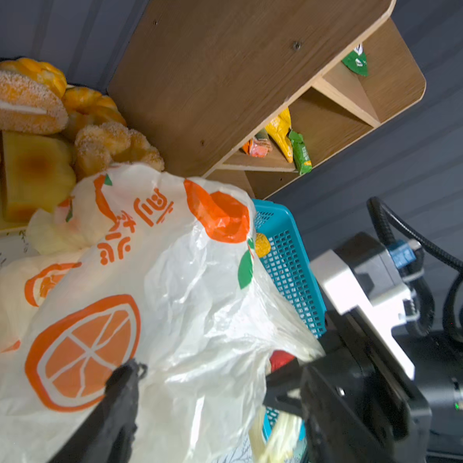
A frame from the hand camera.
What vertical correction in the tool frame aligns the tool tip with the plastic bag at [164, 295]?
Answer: up by 0.2 centimetres
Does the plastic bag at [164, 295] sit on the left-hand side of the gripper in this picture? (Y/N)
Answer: Y
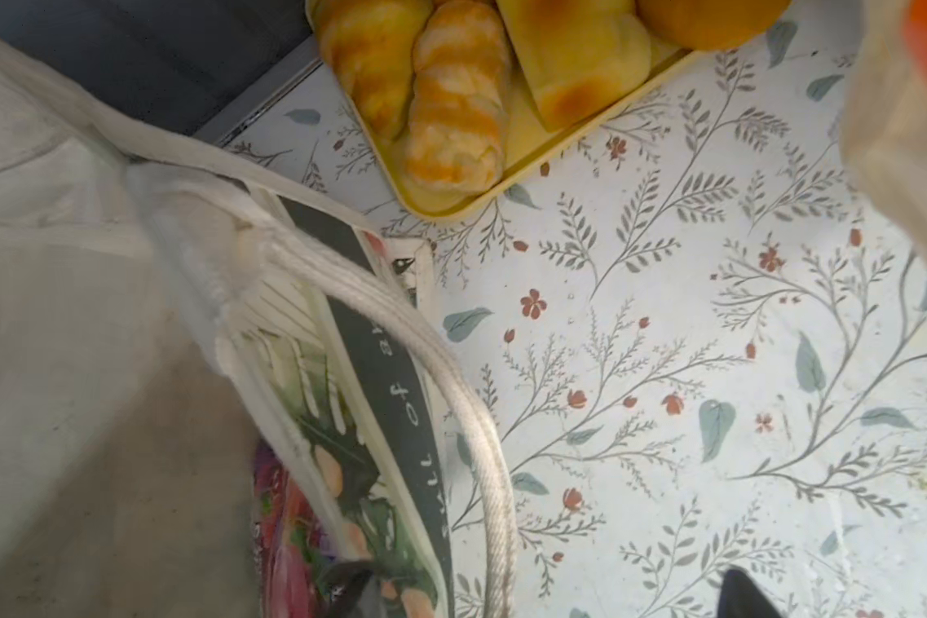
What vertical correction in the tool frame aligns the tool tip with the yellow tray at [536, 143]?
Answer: up by 0.7 centimetres
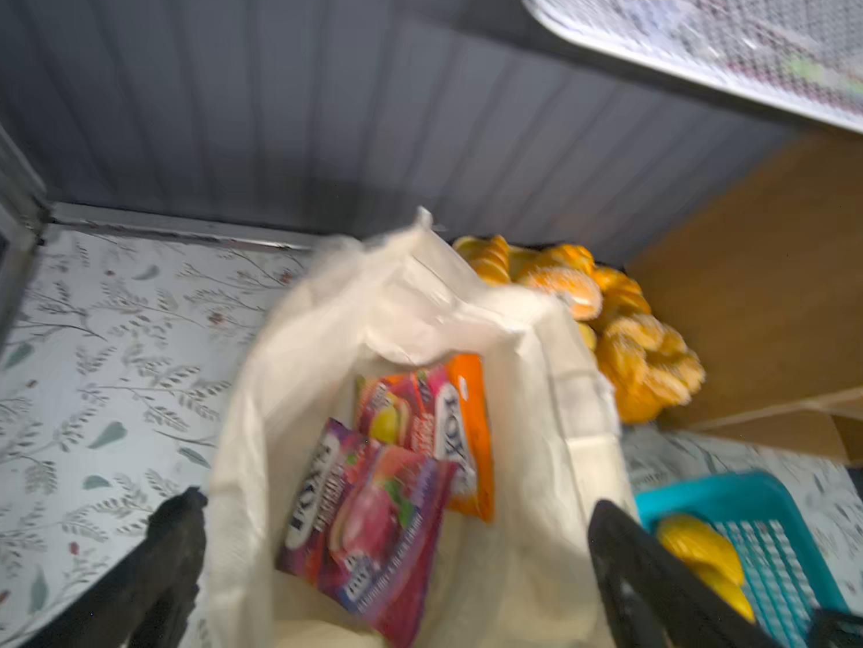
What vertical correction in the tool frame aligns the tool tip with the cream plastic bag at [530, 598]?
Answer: down by 19.8 centimetres
